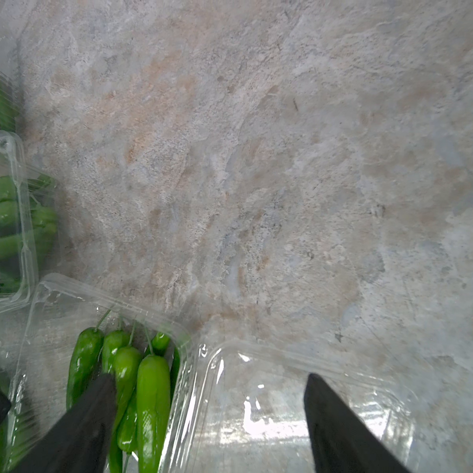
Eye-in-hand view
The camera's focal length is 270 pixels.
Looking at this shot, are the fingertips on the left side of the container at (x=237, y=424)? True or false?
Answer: True.
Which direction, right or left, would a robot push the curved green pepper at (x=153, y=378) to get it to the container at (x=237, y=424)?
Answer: right
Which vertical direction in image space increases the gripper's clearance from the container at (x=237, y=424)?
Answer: up
